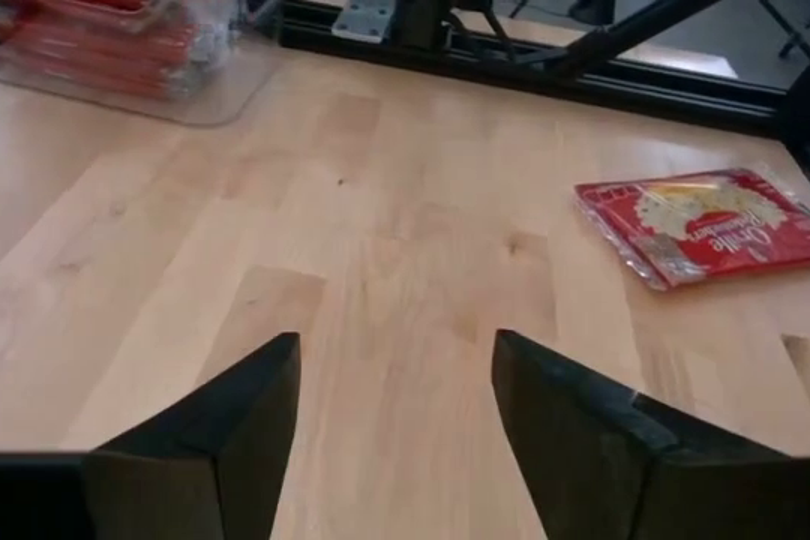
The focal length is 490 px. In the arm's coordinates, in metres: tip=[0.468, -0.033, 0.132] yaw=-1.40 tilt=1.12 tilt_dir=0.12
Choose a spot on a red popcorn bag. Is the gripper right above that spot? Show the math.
Red popcorn bag: at (704, 225)
Where the gripper would land: (344, 538)
Offset right in the image ≈ 0.244 m
Offset up in the image ≈ 0.195 m
Image right, in the arm's axes = (cos(yaw), sin(yaw)) = (cos(-1.40), sin(-1.40)) = (0.170, -0.985)
Image up, in the arm's axes = (-sin(yaw), cos(yaw)) = (0.985, 0.170)
Move = offset right * image right + offset up * image up = 0.244 * (0.170, -0.985) + 0.195 * (0.985, 0.170) = (0.234, -0.207) m
Target = tip + move = (0.468, -0.033) + (0.234, -0.207) = (0.702, -0.240) m
Distance to move = sqrt(0.234^2 + (-0.207)^2) = 0.312 m
Lined up (within 0.02 m)? 0.312 >= 0.02, so no
